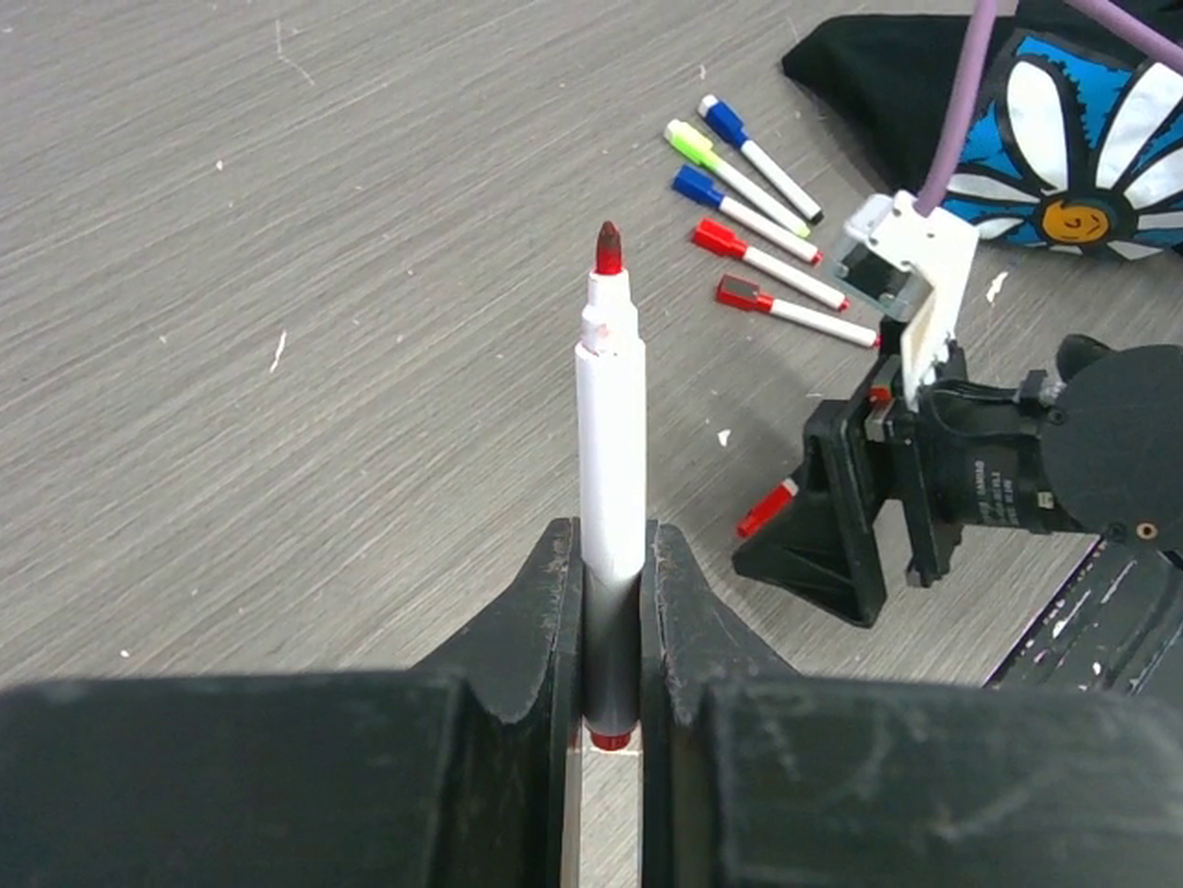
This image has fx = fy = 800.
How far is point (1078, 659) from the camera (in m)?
0.439
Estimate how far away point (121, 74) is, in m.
0.451
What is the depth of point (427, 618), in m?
0.377
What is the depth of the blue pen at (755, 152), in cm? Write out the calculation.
Real size ~ 11.2 cm
Endpoints: (702, 99), (821, 218)
Apparent size = sqrt((821 - 702)**2 + (218 - 99)**2) = 168 px
Depth = focal length * real size / apparent size = 800 * 11.2 / 168 = 53.3 cm
